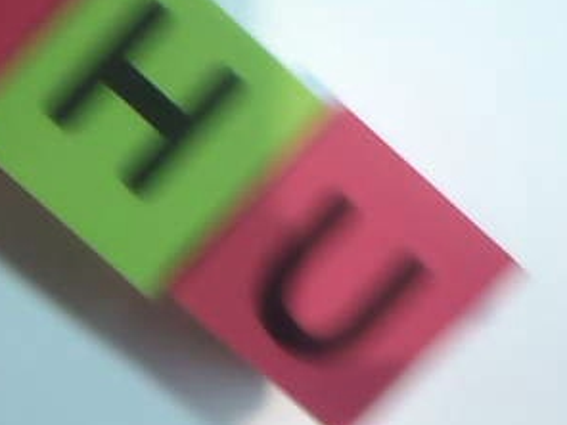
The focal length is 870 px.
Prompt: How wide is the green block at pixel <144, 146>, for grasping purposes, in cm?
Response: About 5.0 cm across.

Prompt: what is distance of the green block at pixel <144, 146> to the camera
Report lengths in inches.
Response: Maybe 6.6 in.

